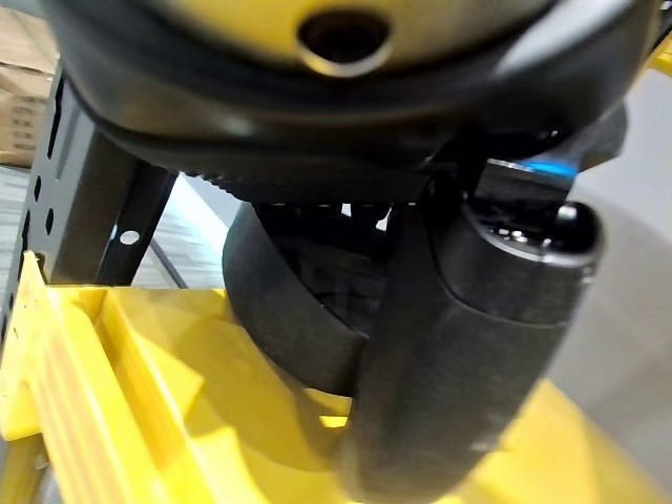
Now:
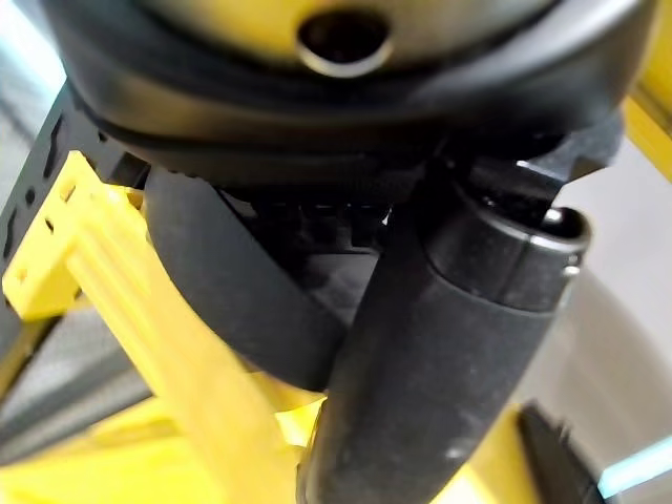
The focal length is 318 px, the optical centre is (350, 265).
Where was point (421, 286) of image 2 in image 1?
on the gripper
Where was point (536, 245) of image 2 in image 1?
moved
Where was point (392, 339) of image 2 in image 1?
on the gripper
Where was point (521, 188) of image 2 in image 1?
on the gripper
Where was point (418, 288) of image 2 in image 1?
on the gripper
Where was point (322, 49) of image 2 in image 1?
on the gripper
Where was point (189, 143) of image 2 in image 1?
on the gripper
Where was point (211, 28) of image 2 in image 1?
on the gripper
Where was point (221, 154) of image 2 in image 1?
on the gripper
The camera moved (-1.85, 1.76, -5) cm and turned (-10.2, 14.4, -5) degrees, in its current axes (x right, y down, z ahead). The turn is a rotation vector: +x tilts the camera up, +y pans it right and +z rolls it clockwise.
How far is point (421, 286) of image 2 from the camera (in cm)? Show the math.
In image 1: it moves with the camera, so can't triangulate
Depth by eye: about 6.3 cm
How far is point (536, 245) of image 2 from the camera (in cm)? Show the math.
In image 1: it moved, so can't triangulate
Depth by eye: about 5.4 cm
